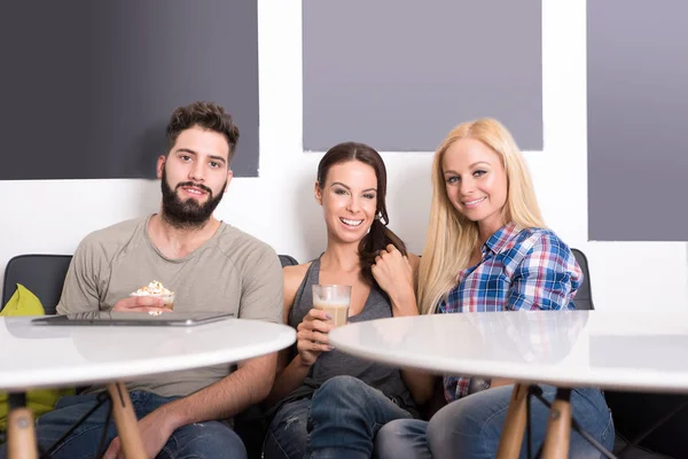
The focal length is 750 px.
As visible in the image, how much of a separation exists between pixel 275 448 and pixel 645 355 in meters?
1.09

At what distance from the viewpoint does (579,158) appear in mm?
2641

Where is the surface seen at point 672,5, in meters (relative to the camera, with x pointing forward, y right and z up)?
(2.68, 1.18, 0.80)

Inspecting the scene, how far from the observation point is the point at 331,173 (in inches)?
90.3

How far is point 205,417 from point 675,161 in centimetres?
190

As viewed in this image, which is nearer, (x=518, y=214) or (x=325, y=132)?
(x=518, y=214)

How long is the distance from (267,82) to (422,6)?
0.60 m

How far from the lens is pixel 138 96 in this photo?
2523 millimetres

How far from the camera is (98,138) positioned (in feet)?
8.23

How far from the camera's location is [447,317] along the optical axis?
1.46 meters

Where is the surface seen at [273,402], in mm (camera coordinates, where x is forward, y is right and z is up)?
(2123, -200, -490)

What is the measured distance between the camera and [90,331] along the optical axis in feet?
4.09

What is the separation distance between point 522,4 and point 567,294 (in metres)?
1.24

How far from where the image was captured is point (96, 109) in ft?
8.26

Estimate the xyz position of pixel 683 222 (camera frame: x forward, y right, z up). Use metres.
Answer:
(2.66, 1.21, 0.03)

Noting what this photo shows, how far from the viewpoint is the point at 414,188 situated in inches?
104

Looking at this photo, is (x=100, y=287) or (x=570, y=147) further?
(x=570, y=147)

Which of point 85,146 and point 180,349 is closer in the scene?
point 180,349

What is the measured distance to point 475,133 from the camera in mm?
2113

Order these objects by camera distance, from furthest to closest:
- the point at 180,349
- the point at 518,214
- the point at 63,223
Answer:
the point at 63,223
the point at 518,214
the point at 180,349

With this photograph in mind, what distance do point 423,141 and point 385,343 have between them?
1.62 m

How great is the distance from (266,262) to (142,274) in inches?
13.9

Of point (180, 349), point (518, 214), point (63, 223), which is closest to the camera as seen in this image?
point (180, 349)
